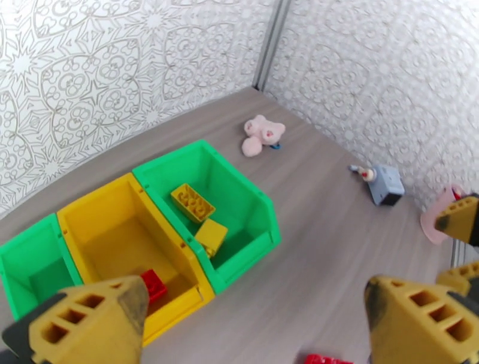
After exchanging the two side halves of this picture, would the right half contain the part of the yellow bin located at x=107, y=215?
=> yes
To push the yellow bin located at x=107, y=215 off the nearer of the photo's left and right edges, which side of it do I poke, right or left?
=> right
